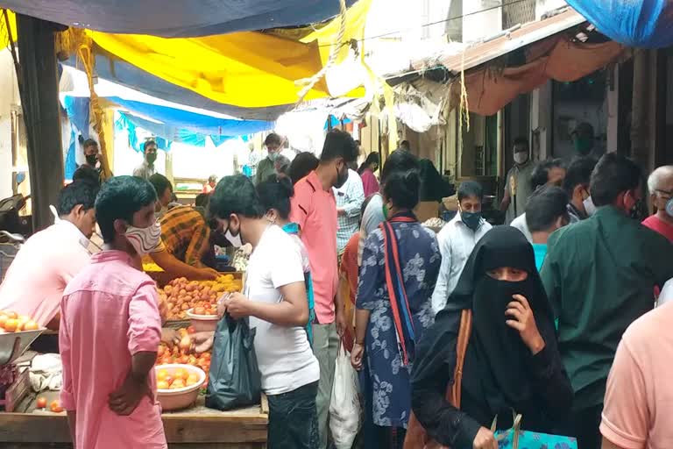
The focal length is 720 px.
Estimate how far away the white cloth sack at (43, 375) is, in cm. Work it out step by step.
Edges: (44, 353), (44, 390)
Real size ≈ 20.5 cm
Size in the image = 390 - 353 = 37 px
Depth = focal length · real size / size in the image = 720 · 20.5 / 37 = 398.9 cm
